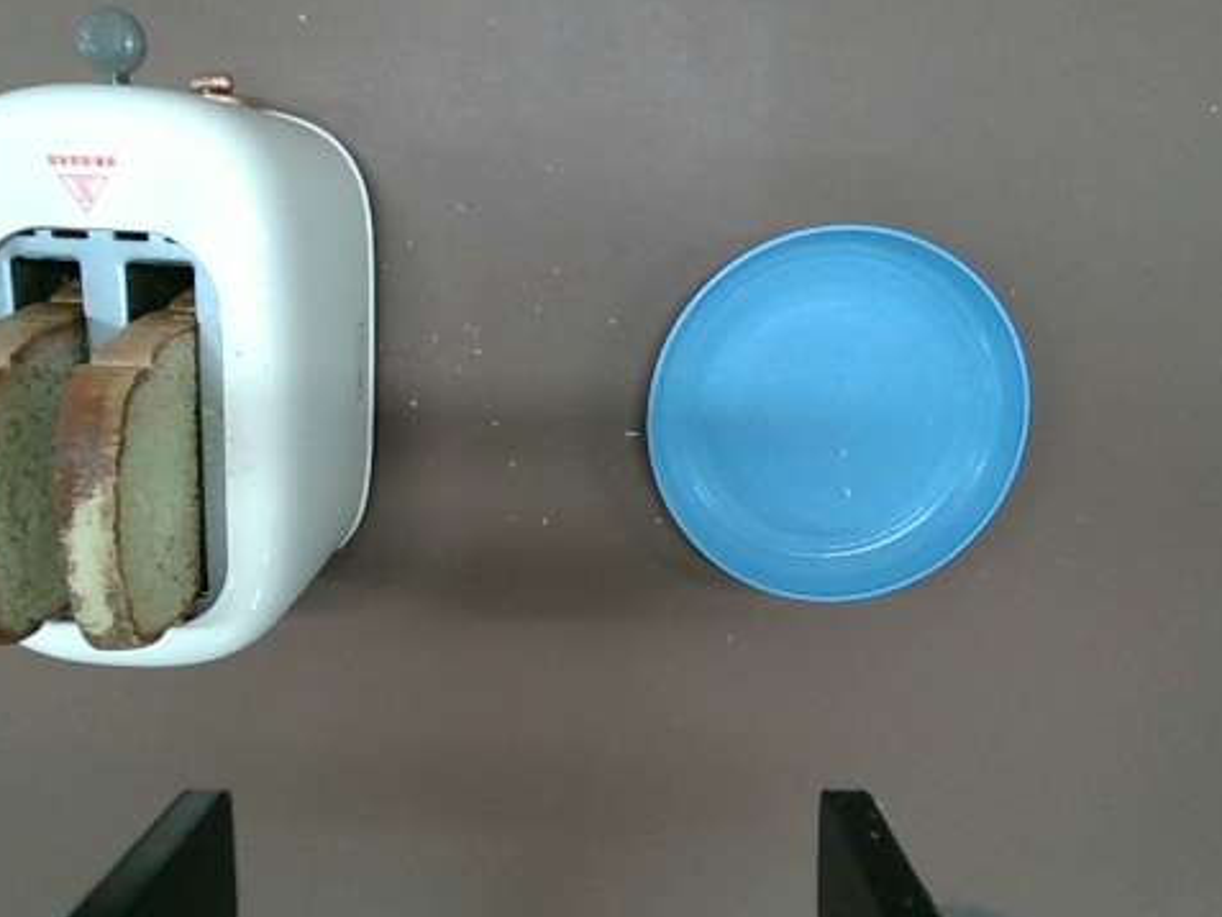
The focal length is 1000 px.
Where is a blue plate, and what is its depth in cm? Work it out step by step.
Location: (836, 411)
Endpoints: (649, 413), (1028, 413)
Span in pixels = 1028 - 649 = 379 px
Real span: about 19.8 cm
Distance = focal length * real span / span in pixels = 1000 * 19.8 / 379 = 52.2 cm
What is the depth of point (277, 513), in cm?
38.2
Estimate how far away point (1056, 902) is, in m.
0.60
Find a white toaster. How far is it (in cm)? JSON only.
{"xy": [137, 193], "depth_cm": 34.8}
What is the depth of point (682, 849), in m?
0.59
